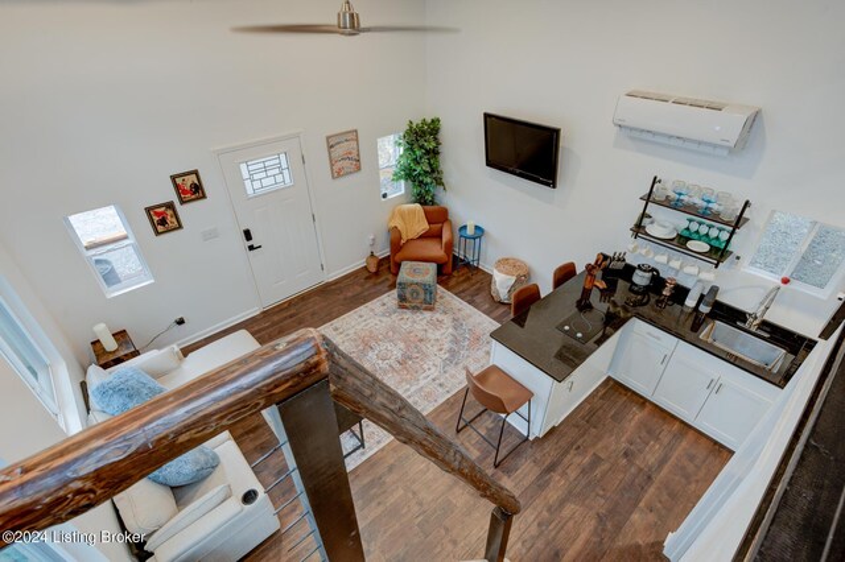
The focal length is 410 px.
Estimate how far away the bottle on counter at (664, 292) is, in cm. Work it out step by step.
Edges: (673, 277), (659, 308)
True size ≈ 33.8 cm
Apparent size = √((673 − 659)² + (308 − 277)²) = 34 px
Depth = focal length × true size / apparent size = 410 × 33.8 / 34 = 407.6 cm
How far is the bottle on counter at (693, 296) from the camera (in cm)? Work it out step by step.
Edges: (702, 280), (686, 309)
True size ≈ 32.3 cm
Apparent size = √((702 − 686)² + (309 − 280)²) = 33 px
Depth = focal length × true size / apparent size = 410 × 32.3 / 33 = 401.3 cm
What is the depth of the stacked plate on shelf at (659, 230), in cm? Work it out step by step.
Edges: (645, 225), (677, 234)
True size ≈ 32.7 cm
Apparent size = √((677 − 645)² + (234 − 225)²) = 33 px
Depth = focal length × true size / apparent size = 410 × 32.7 / 33 = 406.3 cm
